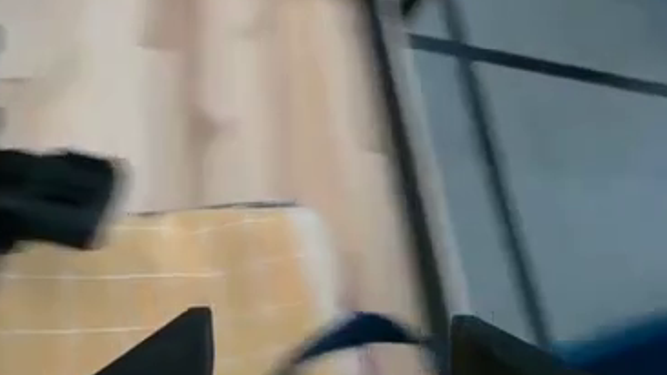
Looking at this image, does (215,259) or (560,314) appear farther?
(560,314)

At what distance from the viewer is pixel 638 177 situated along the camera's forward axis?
7.750 ft

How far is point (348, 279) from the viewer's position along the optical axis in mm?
476

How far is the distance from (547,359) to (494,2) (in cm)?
260.8

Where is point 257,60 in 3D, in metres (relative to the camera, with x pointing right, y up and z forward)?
(-0.071, 0.115, 0.545)

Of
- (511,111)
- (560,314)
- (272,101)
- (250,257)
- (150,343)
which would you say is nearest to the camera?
(150,343)

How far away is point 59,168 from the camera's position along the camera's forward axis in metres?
0.247

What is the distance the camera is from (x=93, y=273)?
1.256 feet

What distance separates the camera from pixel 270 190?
0.485 m

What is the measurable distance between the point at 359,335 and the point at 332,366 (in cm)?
4.3

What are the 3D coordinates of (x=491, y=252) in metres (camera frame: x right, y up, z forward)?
(0.491, -0.208, 1.909)

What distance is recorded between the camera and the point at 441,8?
93.08 inches

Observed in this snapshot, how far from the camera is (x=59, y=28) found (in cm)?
47.3

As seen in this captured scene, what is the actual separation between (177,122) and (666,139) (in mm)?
2541

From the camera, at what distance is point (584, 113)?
2406 millimetres

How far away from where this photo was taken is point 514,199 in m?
2.041

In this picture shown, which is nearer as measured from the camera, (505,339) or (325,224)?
(505,339)

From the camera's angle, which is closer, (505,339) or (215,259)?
(505,339)

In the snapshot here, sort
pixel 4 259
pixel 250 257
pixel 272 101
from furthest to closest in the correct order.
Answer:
pixel 272 101 > pixel 250 257 > pixel 4 259

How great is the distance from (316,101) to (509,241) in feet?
5.062

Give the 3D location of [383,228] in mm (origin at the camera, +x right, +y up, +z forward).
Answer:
(41, -36, 515)

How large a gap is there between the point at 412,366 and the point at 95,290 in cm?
24.7

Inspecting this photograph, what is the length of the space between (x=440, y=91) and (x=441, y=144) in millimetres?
226
